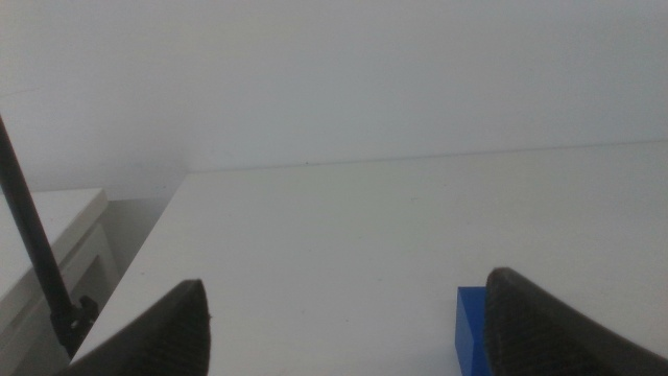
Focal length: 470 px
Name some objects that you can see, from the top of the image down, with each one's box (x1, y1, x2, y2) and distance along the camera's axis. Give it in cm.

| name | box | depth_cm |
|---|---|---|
| black metal pole | [0, 117, 97, 356] | 44.7 |
| white cabinet | [0, 189, 119, 376] | 57.0 |
| blue box | [455, 287, 492, 376] | 29.7 |

